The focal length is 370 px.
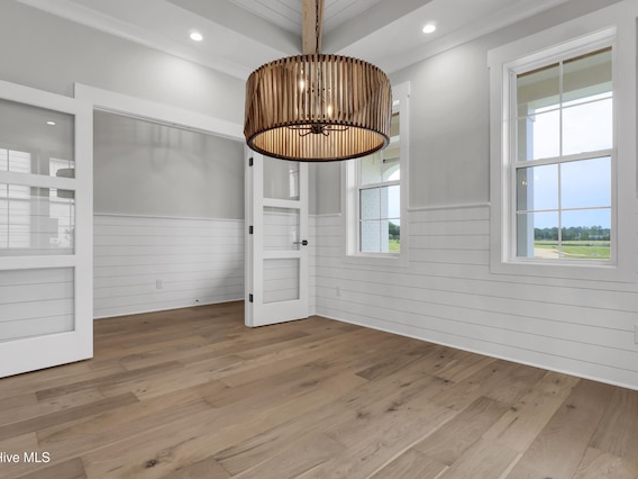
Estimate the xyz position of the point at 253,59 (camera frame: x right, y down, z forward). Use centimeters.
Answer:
(-65, -177, 361)

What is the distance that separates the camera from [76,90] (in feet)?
9.06

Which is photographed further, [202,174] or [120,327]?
[202,174]

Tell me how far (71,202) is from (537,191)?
3.52 m

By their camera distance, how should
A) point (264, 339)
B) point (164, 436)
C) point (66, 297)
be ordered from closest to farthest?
point (164, 436)
point (66, 297)
point (264, 339)

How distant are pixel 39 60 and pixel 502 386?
153 inches

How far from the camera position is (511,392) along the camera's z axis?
2.28m

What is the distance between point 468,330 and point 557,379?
2.36 feet

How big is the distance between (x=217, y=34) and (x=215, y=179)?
2511 mm

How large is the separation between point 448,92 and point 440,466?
113 inches

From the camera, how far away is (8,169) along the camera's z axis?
245cm

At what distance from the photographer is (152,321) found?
13.6ft

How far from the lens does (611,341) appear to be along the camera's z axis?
2425 mm

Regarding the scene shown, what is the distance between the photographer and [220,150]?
547cm

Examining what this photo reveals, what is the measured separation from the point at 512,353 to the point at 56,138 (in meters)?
3.77

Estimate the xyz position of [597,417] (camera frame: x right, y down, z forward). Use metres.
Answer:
(1.45, 0.93, 1.97)

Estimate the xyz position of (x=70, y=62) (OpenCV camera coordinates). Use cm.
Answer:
(-188, -134, 275)

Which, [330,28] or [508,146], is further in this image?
[330,28]

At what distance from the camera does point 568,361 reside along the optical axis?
2592 mm

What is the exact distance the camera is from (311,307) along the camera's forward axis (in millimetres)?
4448

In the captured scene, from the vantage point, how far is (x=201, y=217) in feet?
17.2

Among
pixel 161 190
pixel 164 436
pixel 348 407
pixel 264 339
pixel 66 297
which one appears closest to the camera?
pixel 164 436
